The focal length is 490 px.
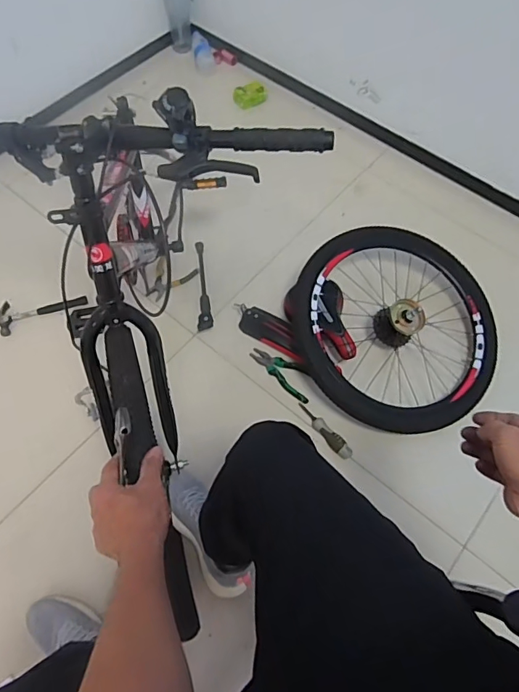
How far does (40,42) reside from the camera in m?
1.568

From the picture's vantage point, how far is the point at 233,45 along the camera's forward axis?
5.765ft

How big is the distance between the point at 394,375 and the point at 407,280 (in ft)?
0.915

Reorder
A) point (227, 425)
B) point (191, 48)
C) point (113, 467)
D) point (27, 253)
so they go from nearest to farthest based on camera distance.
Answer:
1. point (113, 467)
2. point (227, 425)
3. point (27, 253)
4. point (191, 48)

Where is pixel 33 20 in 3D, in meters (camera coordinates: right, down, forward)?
(-0.713, -1.028, 1.524)

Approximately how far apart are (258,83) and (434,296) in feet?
3.245

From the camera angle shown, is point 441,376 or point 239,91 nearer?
point 441,376

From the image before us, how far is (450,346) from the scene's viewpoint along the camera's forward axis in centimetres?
132.5

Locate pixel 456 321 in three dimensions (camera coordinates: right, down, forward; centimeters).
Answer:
(53.2, -6.7, 133.2)

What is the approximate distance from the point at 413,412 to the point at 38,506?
2.826ft

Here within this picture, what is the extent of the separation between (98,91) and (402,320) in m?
1.370

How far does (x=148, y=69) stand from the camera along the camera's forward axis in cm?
176.5

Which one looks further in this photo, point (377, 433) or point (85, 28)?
point (85, 28)

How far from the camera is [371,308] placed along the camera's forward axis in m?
1.258

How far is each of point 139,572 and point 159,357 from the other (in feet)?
1.185

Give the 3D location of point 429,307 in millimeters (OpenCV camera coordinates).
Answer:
(479, -109, 1390)

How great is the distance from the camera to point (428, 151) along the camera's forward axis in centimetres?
160.0

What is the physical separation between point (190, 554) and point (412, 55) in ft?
4.874

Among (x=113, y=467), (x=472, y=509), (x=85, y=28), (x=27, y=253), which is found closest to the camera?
(x=113, y=467)

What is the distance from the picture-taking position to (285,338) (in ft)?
4.143

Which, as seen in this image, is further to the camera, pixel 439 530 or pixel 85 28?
pixel 85 28

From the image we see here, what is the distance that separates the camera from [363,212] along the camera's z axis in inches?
58.92

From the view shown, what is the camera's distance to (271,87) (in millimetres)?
1724
